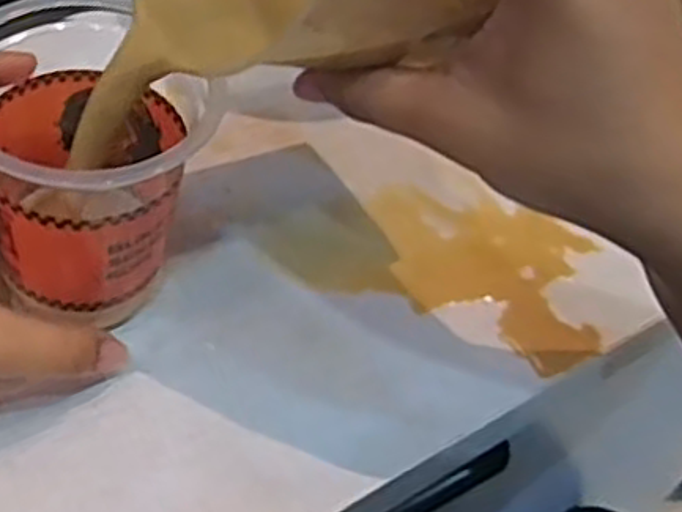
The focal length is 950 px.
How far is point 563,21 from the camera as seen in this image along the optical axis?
26.2 centimetres

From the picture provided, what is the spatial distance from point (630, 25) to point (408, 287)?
6.54 inches

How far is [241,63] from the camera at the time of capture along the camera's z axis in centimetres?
26.9

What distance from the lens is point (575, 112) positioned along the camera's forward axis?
0.898 feet

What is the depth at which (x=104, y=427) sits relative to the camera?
330mm

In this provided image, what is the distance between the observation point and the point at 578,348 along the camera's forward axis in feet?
1.313

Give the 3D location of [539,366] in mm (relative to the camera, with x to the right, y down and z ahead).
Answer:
(71, 41, 395)

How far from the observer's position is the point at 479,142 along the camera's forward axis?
0.959 feet

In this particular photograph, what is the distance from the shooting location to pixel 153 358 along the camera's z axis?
0.353 meters

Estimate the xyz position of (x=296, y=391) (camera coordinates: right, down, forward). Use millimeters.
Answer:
(-19, 50, 361)

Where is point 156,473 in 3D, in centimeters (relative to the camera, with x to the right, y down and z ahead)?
(-6.5, 7.5, 32.5)

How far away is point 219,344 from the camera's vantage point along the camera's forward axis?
0.366 metres

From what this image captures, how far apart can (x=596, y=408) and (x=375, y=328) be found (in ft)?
1.582

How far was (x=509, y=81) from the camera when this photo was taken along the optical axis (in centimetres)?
27.7
